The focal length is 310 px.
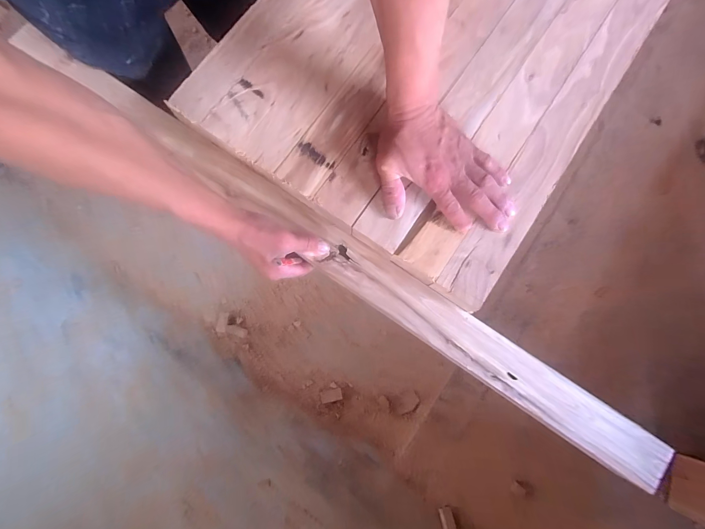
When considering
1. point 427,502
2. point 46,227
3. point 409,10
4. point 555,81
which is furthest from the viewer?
point 46,227

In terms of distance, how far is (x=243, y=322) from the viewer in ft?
3.239

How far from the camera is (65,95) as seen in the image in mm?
262

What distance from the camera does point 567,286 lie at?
1096 millimetres

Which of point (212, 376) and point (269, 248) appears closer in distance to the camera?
point (269, 248)

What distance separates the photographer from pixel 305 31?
438mm

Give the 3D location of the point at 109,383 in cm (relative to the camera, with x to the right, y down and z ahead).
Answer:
(-69.1, 33.9, 87.7)

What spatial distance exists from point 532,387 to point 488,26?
489 mm

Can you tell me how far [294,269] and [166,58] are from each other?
0.446m

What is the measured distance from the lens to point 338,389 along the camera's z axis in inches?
37.71

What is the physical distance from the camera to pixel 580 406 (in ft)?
1.262

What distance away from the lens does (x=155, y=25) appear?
476mm

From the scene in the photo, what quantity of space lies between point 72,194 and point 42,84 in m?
1.049

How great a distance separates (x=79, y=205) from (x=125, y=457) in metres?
0.805

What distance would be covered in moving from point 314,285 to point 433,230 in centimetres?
69.2

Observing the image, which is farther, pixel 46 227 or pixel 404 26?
pixel 46 227

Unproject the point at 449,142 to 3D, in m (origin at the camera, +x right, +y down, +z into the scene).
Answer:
(0.114, -0.144, 0.371)

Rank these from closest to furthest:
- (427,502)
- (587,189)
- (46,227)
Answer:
(427,502), (46,227), (587,189)

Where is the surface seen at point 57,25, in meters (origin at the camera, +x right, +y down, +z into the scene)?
(-0.386, -0.313, 0.408)

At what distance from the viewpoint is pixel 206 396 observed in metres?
0.888

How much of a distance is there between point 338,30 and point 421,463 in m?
1.045

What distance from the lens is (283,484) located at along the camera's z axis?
823mm

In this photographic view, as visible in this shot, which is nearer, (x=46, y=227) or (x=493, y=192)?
(x=493, y=192)
